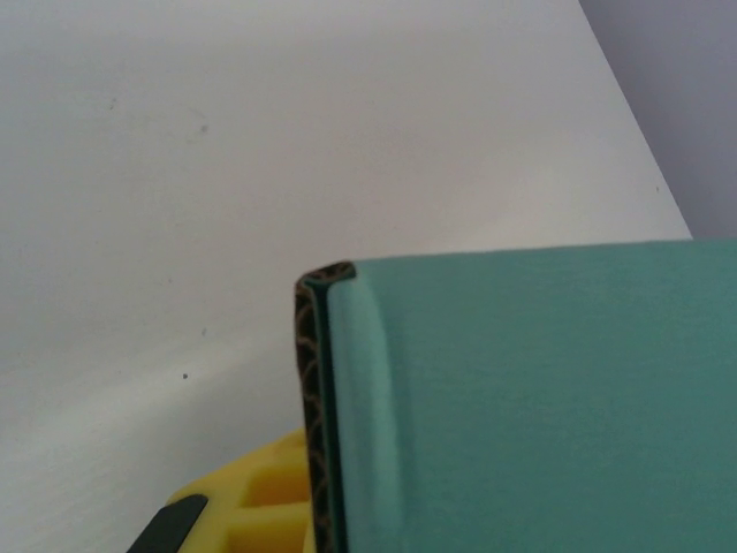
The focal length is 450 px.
Tell me by how much pixel 179,254 is farther from the camera than pixel 84,346.
28 mm

Range to pixel 63,220?
168 mm

Could you check which is nearer to the camera, pixel 54,28 or pixel 618,78?
pixel 54,28

How far back from pixel 115,490 is pixel 289,266 along the optical axis?
62 mm

